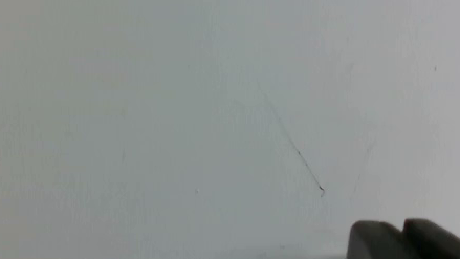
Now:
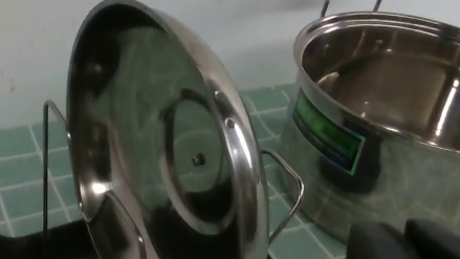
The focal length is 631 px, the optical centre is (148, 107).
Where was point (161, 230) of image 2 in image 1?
out of view
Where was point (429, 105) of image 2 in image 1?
out of view
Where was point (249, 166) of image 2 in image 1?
out of view
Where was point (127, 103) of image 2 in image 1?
out of view
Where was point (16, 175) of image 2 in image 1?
out of view
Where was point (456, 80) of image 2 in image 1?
out of view
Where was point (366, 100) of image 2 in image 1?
out of view
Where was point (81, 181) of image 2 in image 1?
out of view
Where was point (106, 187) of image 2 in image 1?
out of view
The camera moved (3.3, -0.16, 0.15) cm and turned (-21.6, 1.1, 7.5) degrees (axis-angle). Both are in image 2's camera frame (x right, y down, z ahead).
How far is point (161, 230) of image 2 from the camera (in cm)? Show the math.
In image 1: out of view, so can't triangulate
Depth by eye ~ 46.7 cm
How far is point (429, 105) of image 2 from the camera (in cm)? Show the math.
In image 1: out of view, so can't triangulate
Depth by eye ~ 65.5 cm
